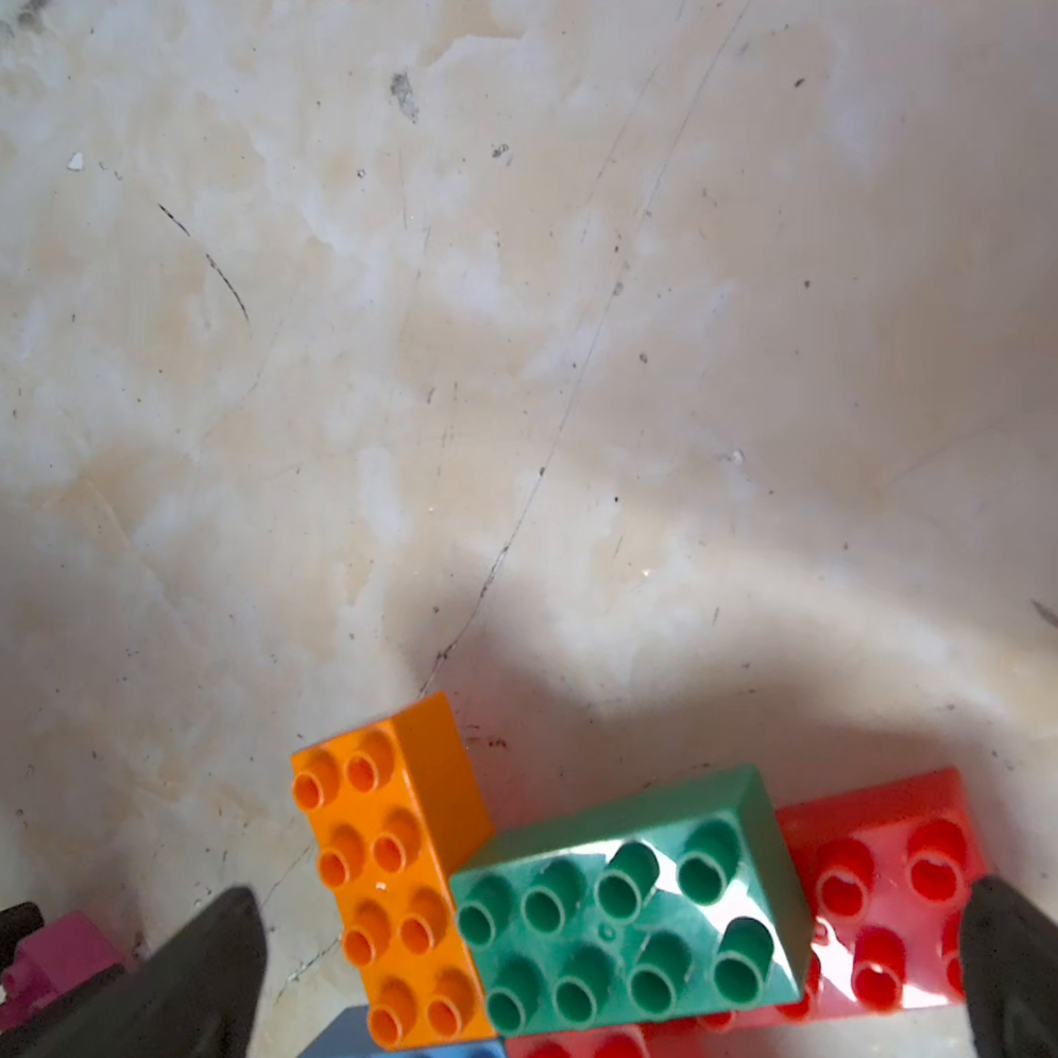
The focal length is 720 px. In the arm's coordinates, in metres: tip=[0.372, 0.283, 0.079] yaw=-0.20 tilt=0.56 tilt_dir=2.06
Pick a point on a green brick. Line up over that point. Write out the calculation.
Green brick: at (631, 909)
Spot straight below the gripper: (672, 833)
Offset right in the image: about -0.007 m
Offset up in the image: about -0.013 m
Image right, in the arm's axes = (cos(yaw), sin(yaw)) = (cos(-0.20), sin(-0.20)) = (0.980, -0.199)
Image up, in the arm's axes = (-sin(yaw), cos(yaw)) = (0.199, 0.980)
Move = offset right * image right + offset up * image up = -0.007 * (0.980, -0.199) + (-0.013) * (0.199, 0.980) = (-0.009, -0.011) m
New position = tip + move = (0.372, 0.283) + (-0.009, -0.011) = (0.363, 0.272) m
Length of the move = sqrt((-0.009)^2 + (-0.011)^2) = 0.014 m
Lined up to begin with (within 0.02 m)? 0.014 < 0.02, so yes
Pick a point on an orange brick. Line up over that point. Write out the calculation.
Orange brick: at (391, 803)
Spot straight below the gripper: (672, 833)
Offset right in the image: about -0.061 m
Offset up in the image: about -0.005 m, ignoring height (the point only appears above the landing spot because of the viewpoint)
Image right, in the arm's axes = (cos(yaw), sin(yaw)) = (cos(-0.20), sin(-0.20)) = (0.980, -0.199)
Image up, in the arm's axes = (-sin(yaw), cos(yaw)) = (0.199, 0.980)
Move = offset right * image right + offset up * image up = -0.061 * (0.980, -0.199) + (-0.005) * (0.199, 0.980) = (-0.061, 0.007) m
New position = tip + move = (0.372, 0.283) + (-0.061, 0.007) = (0.311, 0.290) m
Length of the move = sqrt((-0.061)^2 + 0.007^2) = 0.061 m
Lined up to begin with (within 0.02 m)? 0.061 >= 0.02, so no
